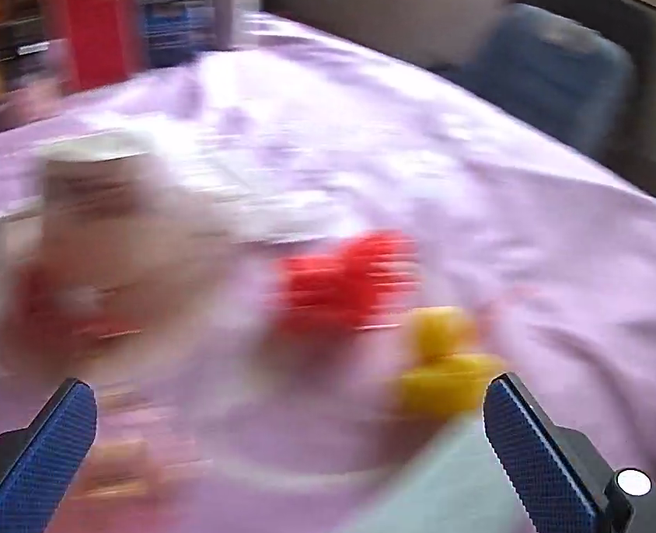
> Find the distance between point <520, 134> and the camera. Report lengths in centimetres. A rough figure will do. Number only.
45
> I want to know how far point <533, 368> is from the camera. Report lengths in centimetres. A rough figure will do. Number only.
24
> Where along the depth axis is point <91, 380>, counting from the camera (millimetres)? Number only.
215
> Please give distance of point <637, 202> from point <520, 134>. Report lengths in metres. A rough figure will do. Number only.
0.14
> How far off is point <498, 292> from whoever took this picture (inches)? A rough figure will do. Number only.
11
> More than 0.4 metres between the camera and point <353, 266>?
No.
